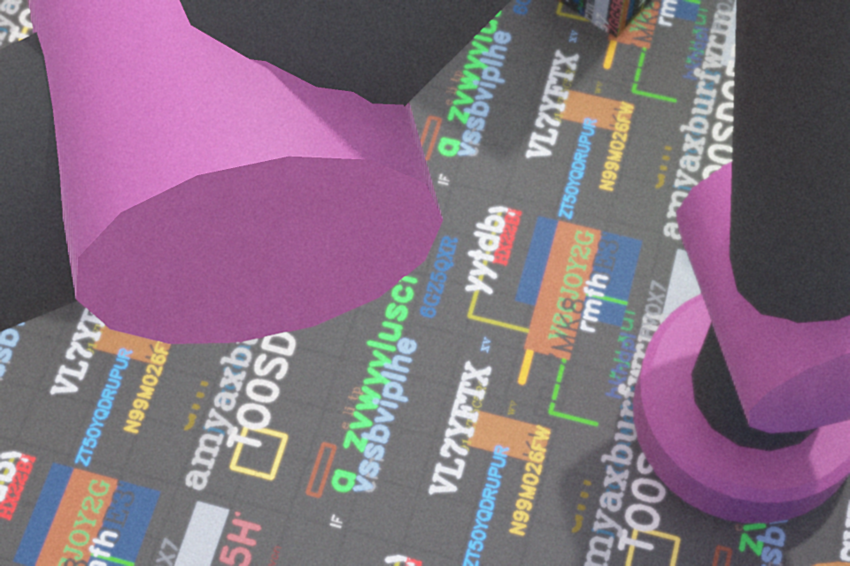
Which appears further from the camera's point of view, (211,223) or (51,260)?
(51,260)

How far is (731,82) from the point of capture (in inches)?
28.04

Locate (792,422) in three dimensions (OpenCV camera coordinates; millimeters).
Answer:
(128, 48, 527)

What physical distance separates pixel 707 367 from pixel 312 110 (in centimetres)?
33.5

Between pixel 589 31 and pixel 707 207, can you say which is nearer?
pixel 707 207

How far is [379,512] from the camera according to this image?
24.44 inches

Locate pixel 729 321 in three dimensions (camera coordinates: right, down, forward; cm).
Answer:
(10.2, 1.3, 51.1)

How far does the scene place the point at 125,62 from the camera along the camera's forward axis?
278mm

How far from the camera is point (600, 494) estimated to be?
624 mm

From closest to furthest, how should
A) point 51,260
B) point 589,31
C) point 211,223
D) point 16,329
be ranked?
point 211,223
point 51,260
point 16,329
point 589,31

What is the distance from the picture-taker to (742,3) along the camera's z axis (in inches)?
14.30

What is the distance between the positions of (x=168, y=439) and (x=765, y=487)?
244 mm

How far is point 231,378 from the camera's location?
64.7 cm

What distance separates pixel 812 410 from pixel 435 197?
266mm

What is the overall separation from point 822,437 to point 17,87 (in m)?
0.393

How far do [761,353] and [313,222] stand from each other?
0.248 metres

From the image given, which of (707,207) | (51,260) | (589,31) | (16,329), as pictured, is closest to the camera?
(51,260)

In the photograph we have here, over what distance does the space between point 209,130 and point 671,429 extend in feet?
1.208

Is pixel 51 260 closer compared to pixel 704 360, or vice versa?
pixel 51 260

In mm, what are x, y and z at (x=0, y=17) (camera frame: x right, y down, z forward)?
(-204, -128, 732)

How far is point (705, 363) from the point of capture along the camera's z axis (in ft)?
1.899

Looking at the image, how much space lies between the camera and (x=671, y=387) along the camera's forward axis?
0.607m

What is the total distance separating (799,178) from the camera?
15.80 inches
